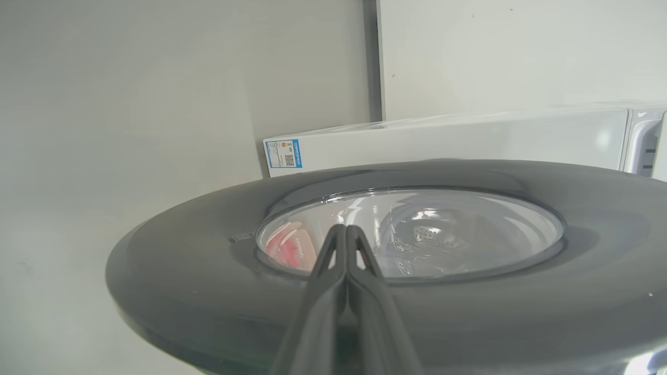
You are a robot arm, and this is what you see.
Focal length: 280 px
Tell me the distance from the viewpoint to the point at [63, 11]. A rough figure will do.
397 mm
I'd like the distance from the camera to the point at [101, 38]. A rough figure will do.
443 mm
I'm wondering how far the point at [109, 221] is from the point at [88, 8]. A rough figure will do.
337 mm
